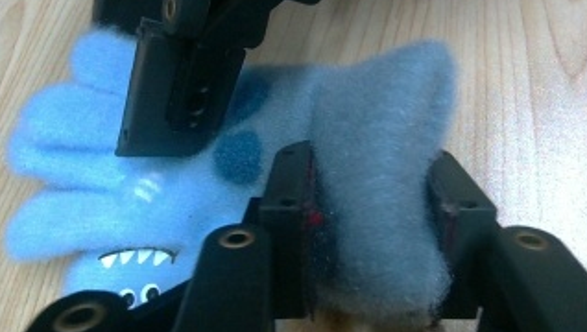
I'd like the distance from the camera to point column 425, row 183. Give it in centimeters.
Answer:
The camera is 8.2 centimeters from point column 425, row 183.
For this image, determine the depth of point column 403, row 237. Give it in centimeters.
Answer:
Its depth is about 7.4 centimeters.
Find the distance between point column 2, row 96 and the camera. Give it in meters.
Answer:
About 0.166 meters.
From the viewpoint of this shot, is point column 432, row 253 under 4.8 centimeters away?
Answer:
No
